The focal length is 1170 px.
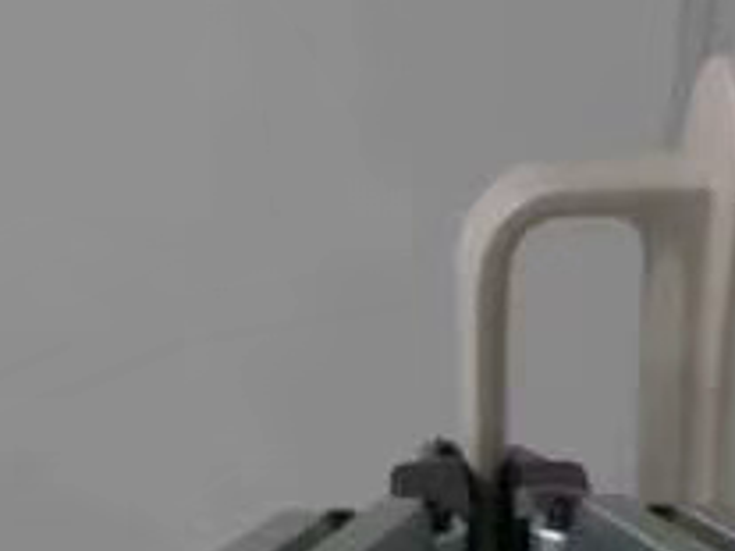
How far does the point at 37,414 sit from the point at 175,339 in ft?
0.300

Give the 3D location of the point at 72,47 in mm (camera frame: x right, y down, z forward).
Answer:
(-139, -108, 552)

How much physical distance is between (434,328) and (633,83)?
15.8cm

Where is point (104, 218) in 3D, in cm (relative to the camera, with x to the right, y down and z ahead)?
(-13.0, -2.9, 58.6)

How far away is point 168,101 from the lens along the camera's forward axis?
555 mm

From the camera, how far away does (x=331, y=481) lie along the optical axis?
25.07 inches

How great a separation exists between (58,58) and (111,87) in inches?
1.12

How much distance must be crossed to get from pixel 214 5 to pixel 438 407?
23.3 cm

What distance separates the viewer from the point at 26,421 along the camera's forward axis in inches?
25.16

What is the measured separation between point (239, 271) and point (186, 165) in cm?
6.1

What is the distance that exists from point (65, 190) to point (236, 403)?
0.141 metres

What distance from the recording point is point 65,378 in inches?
24.65

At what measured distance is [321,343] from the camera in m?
0.602

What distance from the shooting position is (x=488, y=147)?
549 mm

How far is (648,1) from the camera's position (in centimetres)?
51.3

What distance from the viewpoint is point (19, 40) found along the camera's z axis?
1.819 feet

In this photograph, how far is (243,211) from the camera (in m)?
0.575

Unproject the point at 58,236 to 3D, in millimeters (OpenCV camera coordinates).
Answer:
(-154, -21, 593)
